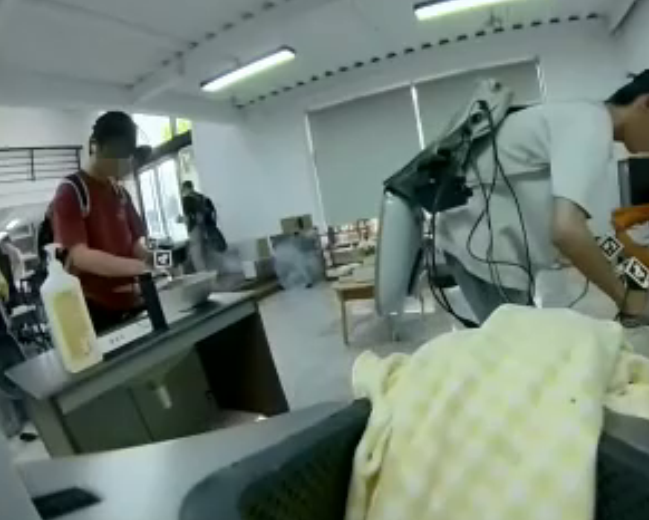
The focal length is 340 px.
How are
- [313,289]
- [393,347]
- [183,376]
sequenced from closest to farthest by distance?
[183,376]
[393,347]
[313,289]

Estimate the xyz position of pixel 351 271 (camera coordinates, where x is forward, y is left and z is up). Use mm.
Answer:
(2580, -195, -84)

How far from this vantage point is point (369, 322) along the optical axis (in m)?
2.93

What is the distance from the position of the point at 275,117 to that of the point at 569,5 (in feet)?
14.20

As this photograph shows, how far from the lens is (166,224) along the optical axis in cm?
715.7

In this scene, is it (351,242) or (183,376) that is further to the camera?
(351,242)

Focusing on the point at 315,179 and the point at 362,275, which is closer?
the point at 362,275

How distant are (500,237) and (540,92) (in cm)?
378.6

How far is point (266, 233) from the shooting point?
19.043ft

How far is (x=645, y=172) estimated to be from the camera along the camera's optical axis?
2217 millimetres

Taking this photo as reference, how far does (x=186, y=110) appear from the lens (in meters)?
4.68

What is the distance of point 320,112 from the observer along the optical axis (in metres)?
4.88

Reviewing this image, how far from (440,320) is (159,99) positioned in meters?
4.38

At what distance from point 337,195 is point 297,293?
1.54 metres

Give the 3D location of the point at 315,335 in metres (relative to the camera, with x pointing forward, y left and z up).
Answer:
(2.946, 0.089, -0.641)

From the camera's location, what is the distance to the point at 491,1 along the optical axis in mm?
2034

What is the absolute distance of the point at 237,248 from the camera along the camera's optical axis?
595.3 cm
